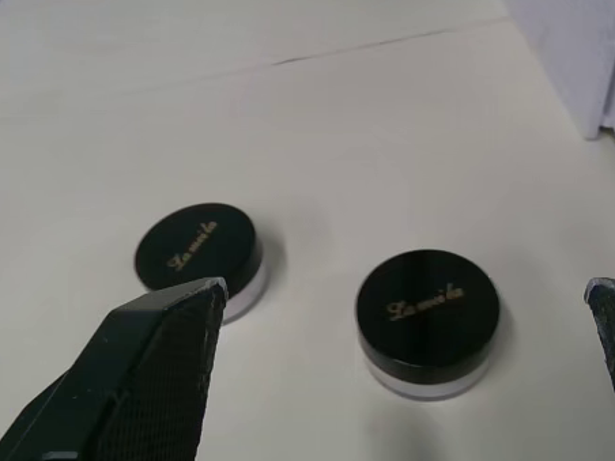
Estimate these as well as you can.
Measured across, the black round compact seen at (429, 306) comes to 5.0 centimeters.
